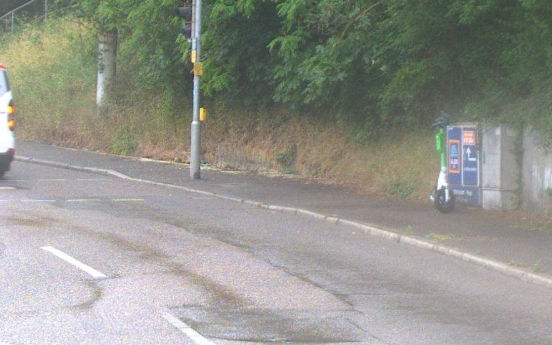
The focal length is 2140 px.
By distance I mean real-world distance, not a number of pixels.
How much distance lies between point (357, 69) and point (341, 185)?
185cm

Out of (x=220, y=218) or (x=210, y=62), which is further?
(x=210, y=62)

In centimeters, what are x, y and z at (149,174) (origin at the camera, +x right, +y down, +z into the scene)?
(-212, 3, 3567)

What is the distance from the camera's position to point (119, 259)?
21.3 m

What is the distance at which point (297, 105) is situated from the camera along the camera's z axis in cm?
3685

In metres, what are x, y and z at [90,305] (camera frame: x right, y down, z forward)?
(-1.48, 1.06, 17.10)

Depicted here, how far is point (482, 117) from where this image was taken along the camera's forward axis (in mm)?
31363

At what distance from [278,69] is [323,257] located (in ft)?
48.5

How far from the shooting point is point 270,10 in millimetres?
35233

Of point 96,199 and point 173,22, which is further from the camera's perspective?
point 173,22

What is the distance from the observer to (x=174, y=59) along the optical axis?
38.2m

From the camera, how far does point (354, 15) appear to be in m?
31.7

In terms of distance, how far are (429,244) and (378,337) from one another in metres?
7.98

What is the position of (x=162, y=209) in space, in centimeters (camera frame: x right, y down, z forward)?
(-154, 49, 2889)

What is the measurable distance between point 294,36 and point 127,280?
16.7m

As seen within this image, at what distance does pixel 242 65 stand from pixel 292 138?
1.57m

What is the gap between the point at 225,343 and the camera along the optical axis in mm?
14564

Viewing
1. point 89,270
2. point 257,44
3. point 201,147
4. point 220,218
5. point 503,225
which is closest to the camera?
point 89,270

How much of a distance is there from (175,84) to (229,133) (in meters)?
3.28

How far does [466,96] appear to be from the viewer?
104 ft

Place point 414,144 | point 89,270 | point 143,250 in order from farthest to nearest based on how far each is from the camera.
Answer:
point 414,144 > point 143,250 > point 89,270

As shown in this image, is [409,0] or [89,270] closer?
[89,270]

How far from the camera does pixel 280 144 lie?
36329mm
